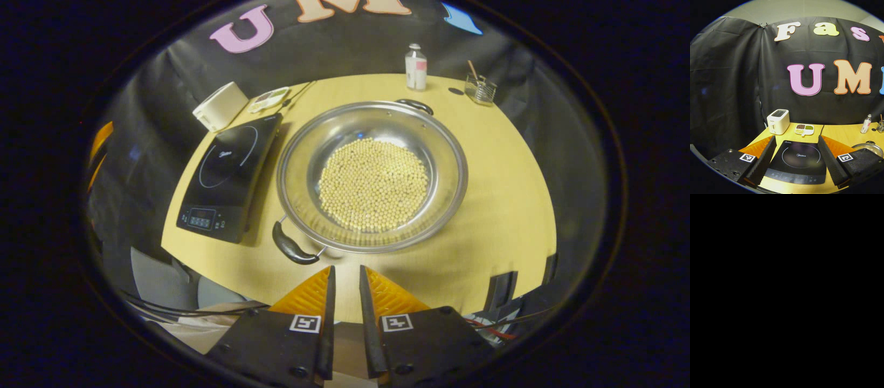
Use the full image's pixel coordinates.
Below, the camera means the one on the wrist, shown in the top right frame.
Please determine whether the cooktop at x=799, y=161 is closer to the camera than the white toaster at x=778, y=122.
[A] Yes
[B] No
A
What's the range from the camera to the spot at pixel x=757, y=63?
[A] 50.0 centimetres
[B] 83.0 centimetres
B
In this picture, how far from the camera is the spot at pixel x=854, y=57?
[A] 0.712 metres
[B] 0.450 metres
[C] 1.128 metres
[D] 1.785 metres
B
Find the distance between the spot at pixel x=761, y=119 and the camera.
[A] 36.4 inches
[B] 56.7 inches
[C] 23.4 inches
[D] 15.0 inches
A
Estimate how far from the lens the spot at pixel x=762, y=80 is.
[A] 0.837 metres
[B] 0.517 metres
A
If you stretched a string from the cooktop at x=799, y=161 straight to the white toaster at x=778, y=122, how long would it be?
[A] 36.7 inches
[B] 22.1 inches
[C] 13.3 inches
C
